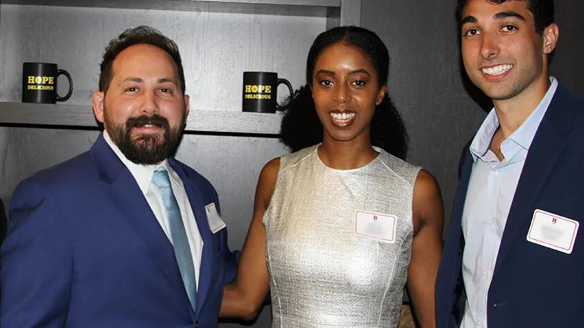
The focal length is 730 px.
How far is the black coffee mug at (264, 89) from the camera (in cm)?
277.0
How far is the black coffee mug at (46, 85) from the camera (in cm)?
277.0
